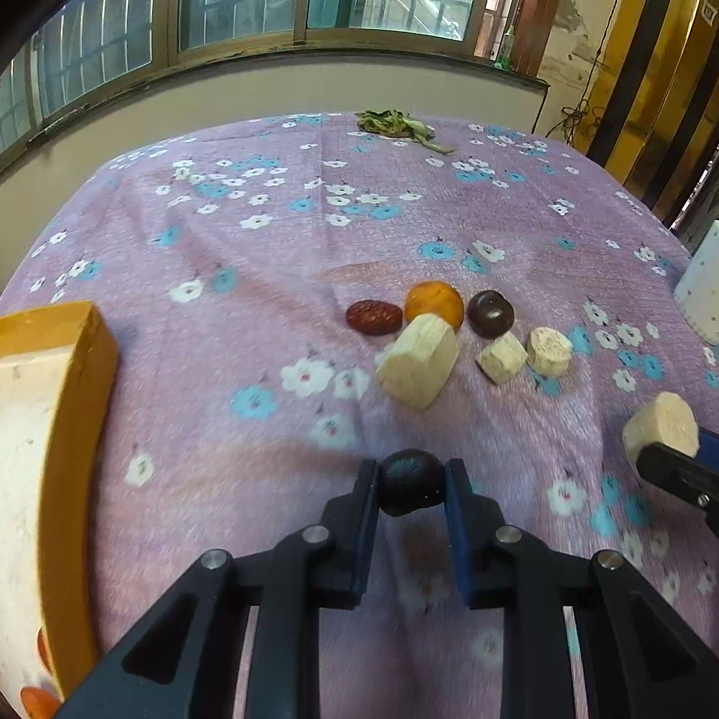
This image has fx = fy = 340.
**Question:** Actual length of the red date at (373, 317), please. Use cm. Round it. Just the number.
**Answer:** 3

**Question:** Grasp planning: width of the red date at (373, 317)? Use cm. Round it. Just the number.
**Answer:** 2

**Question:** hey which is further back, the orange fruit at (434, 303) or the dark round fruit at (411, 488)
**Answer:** orange fruit

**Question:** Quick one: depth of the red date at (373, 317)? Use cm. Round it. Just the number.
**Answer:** 17

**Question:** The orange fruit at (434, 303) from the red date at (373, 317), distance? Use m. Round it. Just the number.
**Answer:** 0.03

